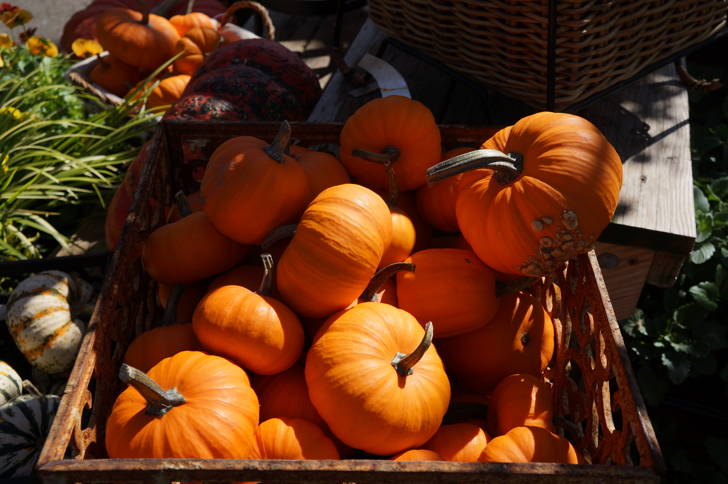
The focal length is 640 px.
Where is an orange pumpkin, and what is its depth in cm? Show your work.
Position in the image: (536, 192)
Endpoints: (463, 234), (613, 150)
Apparent span = sqrt((613 - 463)^2 + (234 - 150)^2) = 172 px
Actual span: about 11.6 cm
Distance from the camera = focal length * actual span / apparent span = 640 * 11.6 / 172 = 43.2 cm
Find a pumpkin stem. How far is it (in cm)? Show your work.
Position in the image: (477, 162)
Endpoints: (427, 170), (523, 162)
Apparent span = sqrt((523 - 427)^2 + (170 - 162)^2) = 96 px
Actual span: about 6.5 cm
Distance from the camera = focal length * actual span / apparent span = 640 * 6.5 / 96 = 43.3 cm
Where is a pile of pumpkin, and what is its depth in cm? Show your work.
Position in the image: (364, 295)
Endpoints: (113, 408), (615, 201)
Apparent span = sqrt((615 - 113)^2 + (408 - 201)^2) = 543 px
Actual span: about 37.3 cm
Distance from the camera = focal length * actual span / apparent span = 640 * 37.3 / 543 = 44.0 cm
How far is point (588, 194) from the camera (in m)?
0.419
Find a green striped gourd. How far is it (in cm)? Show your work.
Position in the image: (48, 319)
Endpoints: (47, 373), (49, 271)
Apparent span = sqrt((49 - 47)^2 + (373 - 271)^2) = 102 px
Actual span: about 9.7 cm
Distance from the camera = focal length * actual span / apparent span = 640 * 9.7 / 102 = 60.9 cm
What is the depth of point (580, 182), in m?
0.419
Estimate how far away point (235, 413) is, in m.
0.392
